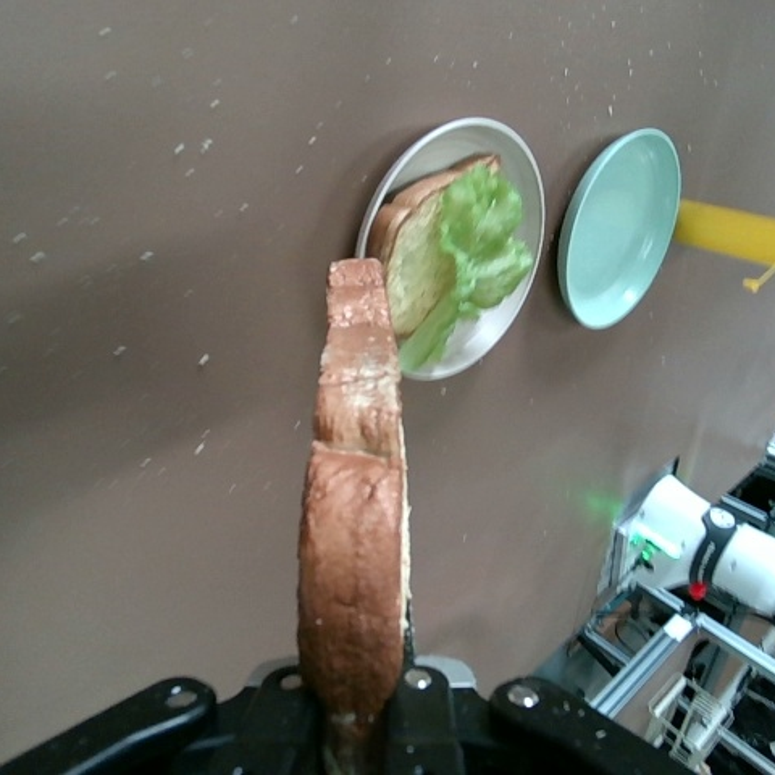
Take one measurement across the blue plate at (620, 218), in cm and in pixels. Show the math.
Physical size ≈ 19.5 cm
Edges: (581, 320), (657, 130)
Size in the image = √((657 - 581)² + (320 - 130)²) = 205 px
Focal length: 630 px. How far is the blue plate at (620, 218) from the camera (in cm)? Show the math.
Distance = focal length × physical size / size in the image = 630 × 19.5 / 205 = 59.9 cm
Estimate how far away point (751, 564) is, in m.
0.940
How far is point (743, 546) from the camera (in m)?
0.955
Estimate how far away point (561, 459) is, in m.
0.793
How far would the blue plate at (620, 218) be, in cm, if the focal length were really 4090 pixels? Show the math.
Distance = focal length × physical size / size in the image = 4090 × 19.5 / 205 = 389.0 cm
